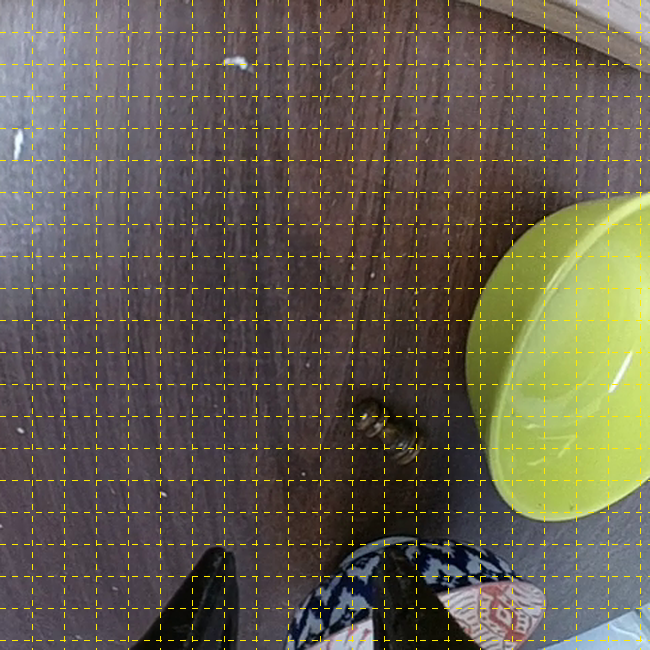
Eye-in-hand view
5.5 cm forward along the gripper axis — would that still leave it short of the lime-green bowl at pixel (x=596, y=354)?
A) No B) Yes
B)
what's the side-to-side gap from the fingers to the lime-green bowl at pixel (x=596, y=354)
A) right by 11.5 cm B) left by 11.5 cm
A)
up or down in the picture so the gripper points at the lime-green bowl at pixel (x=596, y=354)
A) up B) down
A)
